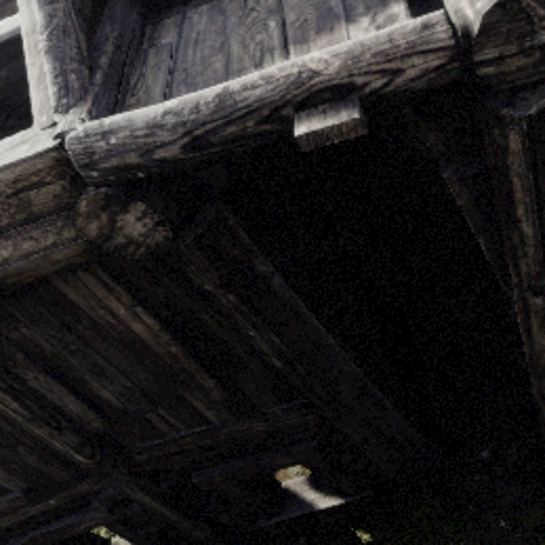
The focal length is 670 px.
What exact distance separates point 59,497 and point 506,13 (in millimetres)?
6157

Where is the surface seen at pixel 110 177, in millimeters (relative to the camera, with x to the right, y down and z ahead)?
(-976, -553, 4567)

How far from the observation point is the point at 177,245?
4.89 m

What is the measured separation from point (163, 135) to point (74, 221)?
94cm

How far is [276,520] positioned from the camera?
24.1ft

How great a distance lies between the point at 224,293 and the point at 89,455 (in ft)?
8.24

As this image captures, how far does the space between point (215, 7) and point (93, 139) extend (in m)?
1.92

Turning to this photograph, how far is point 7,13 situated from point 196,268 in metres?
5.16

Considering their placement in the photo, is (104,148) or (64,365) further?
(64,365)

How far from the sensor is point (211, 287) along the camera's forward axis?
5.14 metres

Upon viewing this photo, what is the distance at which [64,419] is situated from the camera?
20.7 ft

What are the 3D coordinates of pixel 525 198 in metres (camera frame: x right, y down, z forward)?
(1.69, -0.48, 4.38)

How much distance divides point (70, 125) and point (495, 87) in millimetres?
2631

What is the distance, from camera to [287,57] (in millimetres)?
4753

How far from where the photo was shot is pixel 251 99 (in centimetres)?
428

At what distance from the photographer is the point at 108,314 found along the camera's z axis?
552 cm

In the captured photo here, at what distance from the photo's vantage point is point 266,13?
17.2 feet

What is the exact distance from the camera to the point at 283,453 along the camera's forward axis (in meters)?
6.54

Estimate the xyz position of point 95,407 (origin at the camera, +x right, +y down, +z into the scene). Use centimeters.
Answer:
(-155, 125, 626)
